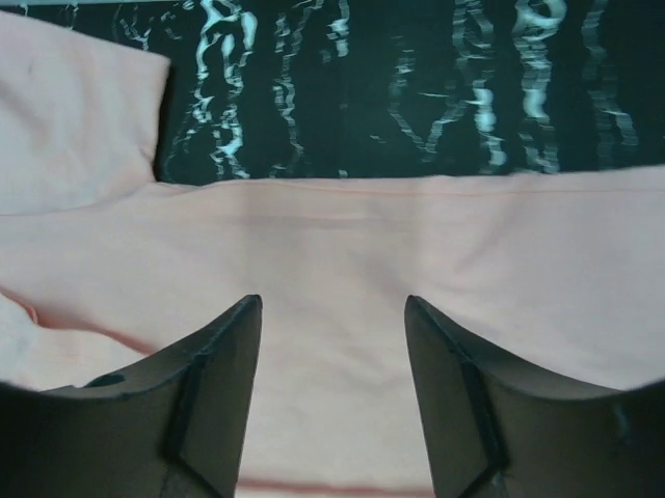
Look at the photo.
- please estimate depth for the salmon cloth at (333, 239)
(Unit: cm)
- Roughly 26.3 cm.
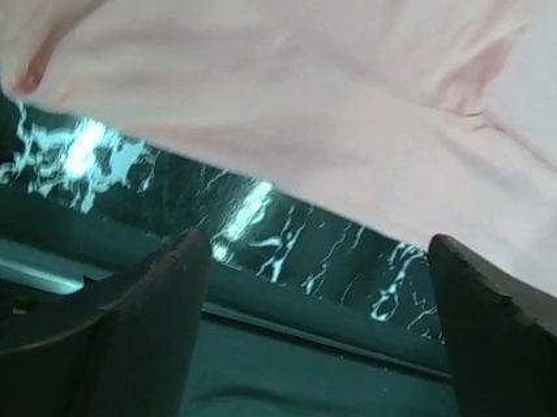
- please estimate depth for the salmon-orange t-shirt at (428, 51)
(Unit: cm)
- Roughly 30.9 cm.
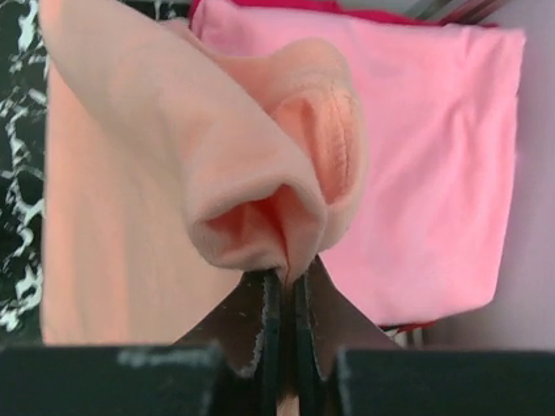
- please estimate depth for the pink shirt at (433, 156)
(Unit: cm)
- Roughly 34.9 cm.
